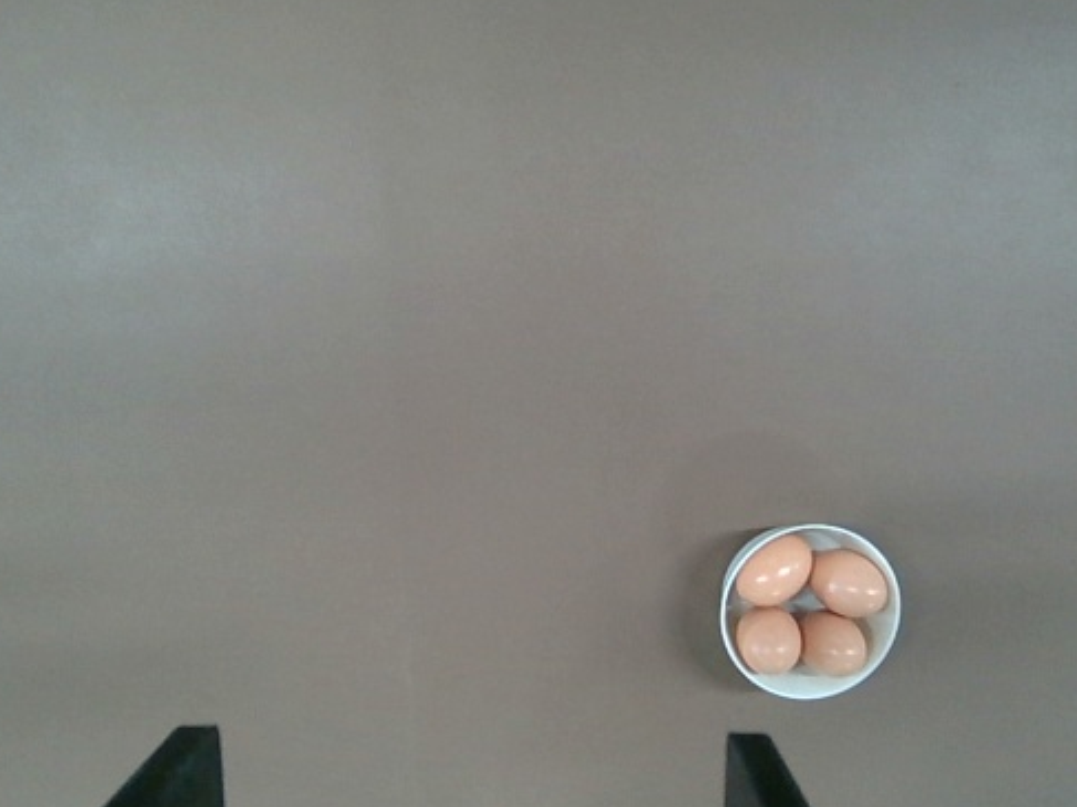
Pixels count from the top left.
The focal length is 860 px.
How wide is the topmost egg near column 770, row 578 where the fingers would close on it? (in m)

0.04 m

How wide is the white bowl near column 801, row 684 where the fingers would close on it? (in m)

0.12 m

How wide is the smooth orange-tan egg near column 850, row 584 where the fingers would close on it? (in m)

0.05 m

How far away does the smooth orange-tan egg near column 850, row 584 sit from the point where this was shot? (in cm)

56 cm

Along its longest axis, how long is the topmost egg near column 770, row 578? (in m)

0.06 m

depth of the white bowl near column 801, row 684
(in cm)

58 cm

